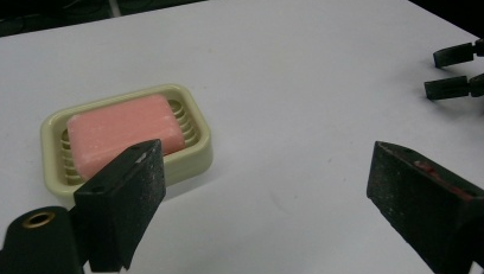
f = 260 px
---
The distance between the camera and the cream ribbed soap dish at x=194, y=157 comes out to 20.2cm.
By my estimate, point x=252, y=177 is 22.7cm from the camera.
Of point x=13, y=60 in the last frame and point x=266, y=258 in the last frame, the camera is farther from point x=13, y=60 in the last frame.
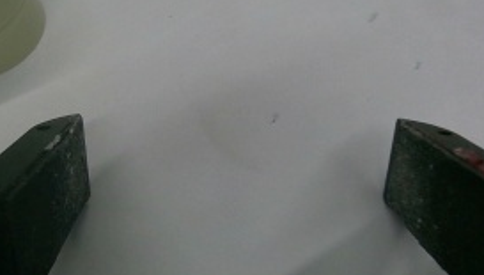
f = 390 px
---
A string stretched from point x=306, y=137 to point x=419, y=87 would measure 4.1cm.
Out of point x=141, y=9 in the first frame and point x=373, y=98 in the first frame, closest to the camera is point x=373, y=98 in the first frame.
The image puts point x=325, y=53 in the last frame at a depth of 12.6cm.
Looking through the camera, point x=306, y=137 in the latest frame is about 11.2cm away.
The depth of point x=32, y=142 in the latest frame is 7.1cm.
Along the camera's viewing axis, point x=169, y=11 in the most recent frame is 12.7cm out.
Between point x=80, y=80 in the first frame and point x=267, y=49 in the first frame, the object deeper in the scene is point x=267, y=49 in the first frame.
